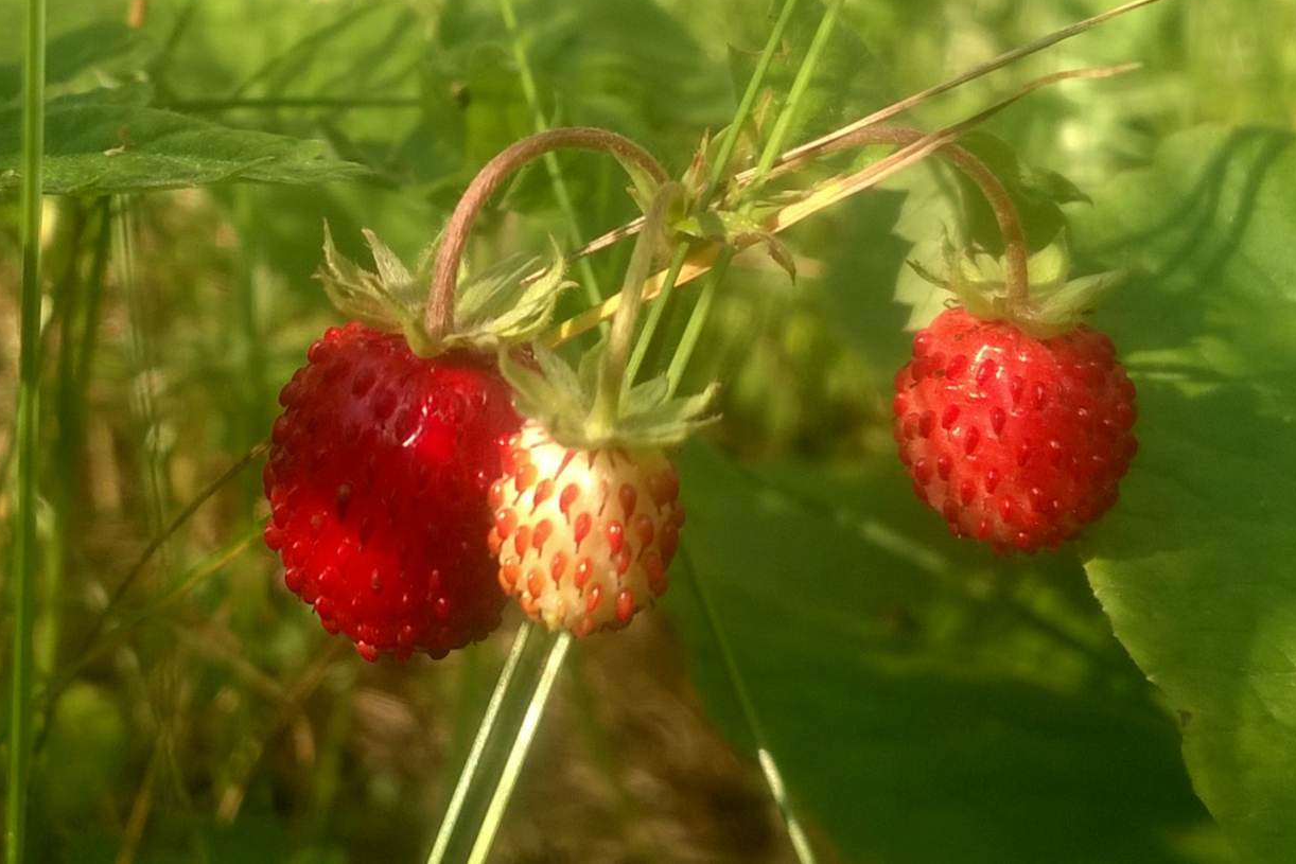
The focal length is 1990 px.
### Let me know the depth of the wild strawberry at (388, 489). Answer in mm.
The wild strawberry at (388, 489) sits about 95 mm away.

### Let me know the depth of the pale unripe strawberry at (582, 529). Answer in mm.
The pale unripe strawberry at (582, 529) sits about 88 mm away.

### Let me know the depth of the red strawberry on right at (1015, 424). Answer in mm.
The red strawberry on right at (1015, 424) sits about 99 mm away.

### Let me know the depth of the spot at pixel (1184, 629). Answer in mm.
The spot at pixel (1184, 629) sits about 100 mm away.

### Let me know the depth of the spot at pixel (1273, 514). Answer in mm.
The spot at pixel (1273, 514) sits about 104 mm away.

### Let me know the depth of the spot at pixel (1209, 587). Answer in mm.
The spot at pixel (1209, 587) sits about 102 mm away.

